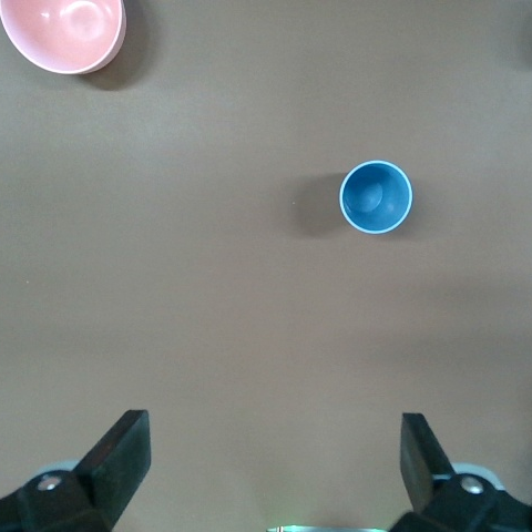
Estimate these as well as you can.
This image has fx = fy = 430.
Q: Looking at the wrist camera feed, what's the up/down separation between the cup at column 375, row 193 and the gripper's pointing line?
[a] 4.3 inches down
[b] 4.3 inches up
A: b
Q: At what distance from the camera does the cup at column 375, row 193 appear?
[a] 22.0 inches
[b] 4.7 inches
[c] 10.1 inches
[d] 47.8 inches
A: a
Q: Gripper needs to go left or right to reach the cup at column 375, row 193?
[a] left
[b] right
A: b
